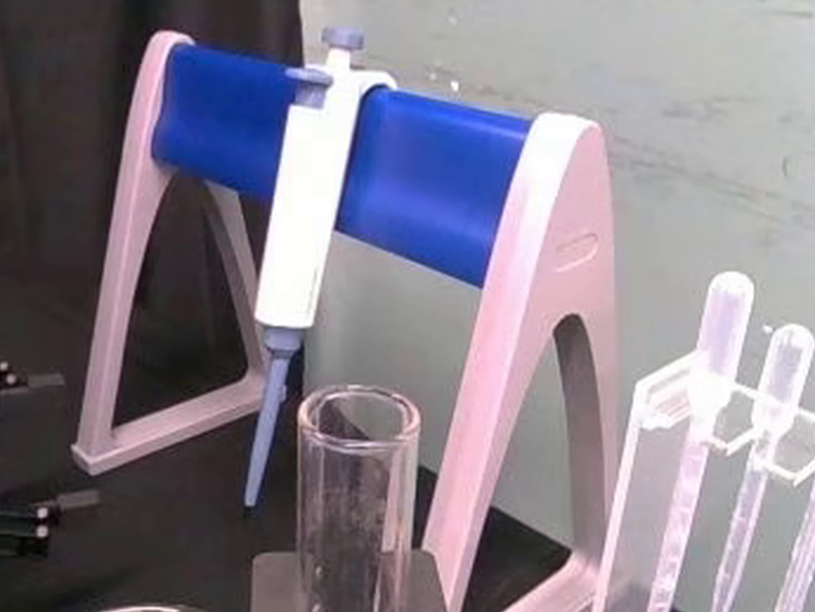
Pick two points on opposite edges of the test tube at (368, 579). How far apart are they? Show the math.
Actual size ~ 1.6 cm
Edges: (301, 579), (405, 580)
Apparent size = sqrt((405 - 301)**2 + (580 - 579)**2) = 104 px
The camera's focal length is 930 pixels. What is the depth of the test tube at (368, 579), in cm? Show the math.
Depth = focal length * actual size / apparent size = 930 * 1.6 / 104 = 14.3 cm
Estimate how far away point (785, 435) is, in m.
0.32
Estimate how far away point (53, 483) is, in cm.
60.3
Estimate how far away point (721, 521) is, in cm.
79.3
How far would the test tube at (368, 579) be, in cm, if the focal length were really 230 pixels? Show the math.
Depth = focal length * actual size / apparent size = 230 * 1.6 / 104 = 3.5 cm
